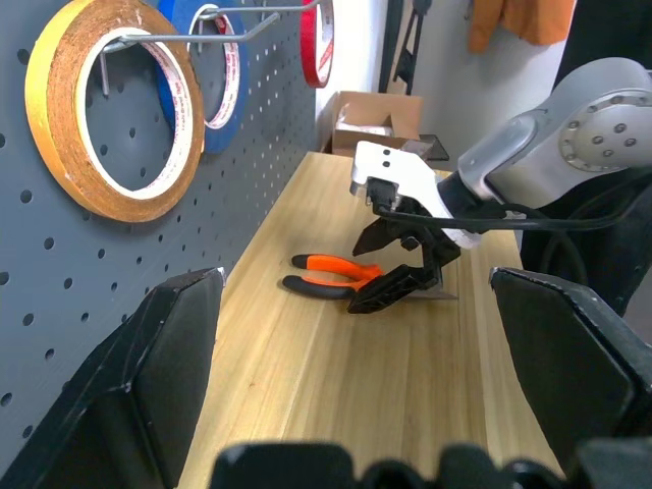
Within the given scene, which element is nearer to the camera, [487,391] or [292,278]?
[487,391]

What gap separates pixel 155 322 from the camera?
2.76 inches

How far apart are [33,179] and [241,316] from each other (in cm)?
21.0

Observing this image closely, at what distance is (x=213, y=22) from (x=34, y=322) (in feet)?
0.71

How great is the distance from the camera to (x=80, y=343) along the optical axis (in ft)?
0.68

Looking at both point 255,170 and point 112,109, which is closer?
point 112,109

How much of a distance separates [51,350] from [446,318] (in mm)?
295

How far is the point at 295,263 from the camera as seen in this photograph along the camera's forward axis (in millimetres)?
401

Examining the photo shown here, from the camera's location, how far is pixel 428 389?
30.4 centimetres

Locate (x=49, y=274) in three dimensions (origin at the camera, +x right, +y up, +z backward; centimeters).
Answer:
(-12.5, -1.2, -18.0)

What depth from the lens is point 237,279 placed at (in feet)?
1.26

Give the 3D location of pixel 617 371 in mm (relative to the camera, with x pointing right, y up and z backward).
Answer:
(46, -19, -62)

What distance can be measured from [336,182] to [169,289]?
47.8 centimetres

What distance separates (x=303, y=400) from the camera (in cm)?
29.0

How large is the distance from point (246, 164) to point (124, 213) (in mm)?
194

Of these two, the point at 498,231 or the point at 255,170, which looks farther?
the point at 498,231

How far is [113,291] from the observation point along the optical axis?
0.22m

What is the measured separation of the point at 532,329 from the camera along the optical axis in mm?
87

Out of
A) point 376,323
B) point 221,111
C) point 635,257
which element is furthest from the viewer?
point 635,257

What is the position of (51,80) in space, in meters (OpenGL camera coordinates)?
(-0.103, 0.063, -0.150)

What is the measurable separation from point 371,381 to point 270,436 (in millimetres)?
85

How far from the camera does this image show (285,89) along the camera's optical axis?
45.3 cm

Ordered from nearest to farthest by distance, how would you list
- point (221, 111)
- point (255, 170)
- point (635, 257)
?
point (221, 111) → point (255, 170) → point (635, 257)
